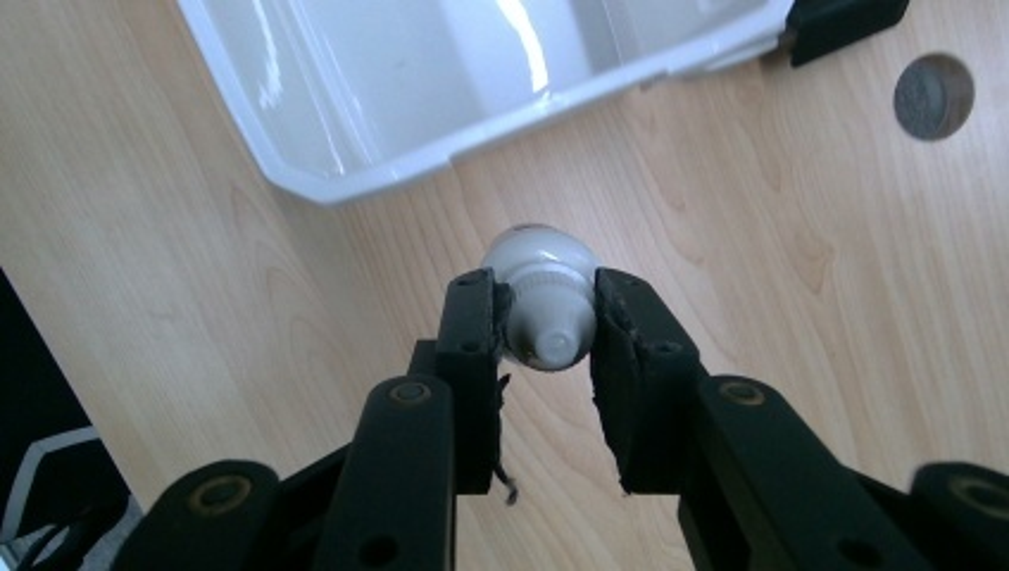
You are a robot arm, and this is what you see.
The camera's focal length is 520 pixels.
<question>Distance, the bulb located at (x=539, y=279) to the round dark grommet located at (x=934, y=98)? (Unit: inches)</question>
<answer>It comes to 12.9 in.</answer>
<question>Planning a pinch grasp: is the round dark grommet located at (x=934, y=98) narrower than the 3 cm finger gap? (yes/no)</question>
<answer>no</answer>
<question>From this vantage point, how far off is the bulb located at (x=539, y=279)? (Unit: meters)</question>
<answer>About 0.105 m.</answer>
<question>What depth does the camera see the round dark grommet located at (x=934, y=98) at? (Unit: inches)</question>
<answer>It's roughly 11.8 in from the lens.</answer>
